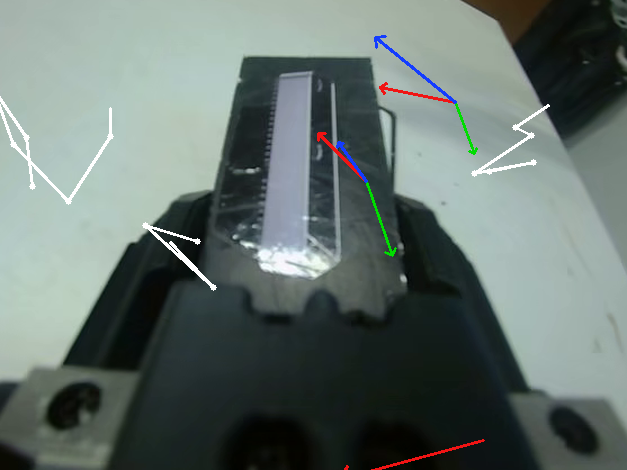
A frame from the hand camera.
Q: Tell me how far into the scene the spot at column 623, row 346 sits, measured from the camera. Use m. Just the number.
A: 0.202
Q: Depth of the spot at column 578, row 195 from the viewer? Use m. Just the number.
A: 0.305
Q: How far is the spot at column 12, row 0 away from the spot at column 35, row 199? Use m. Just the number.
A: 0.166
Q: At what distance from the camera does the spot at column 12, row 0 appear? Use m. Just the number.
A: 0.187
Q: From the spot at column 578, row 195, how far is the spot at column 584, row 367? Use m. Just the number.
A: 0.189
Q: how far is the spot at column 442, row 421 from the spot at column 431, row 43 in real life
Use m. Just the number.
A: 0.472
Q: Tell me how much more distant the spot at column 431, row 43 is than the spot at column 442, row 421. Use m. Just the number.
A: 0.370
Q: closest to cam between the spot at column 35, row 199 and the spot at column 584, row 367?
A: spot at column 35, row 199
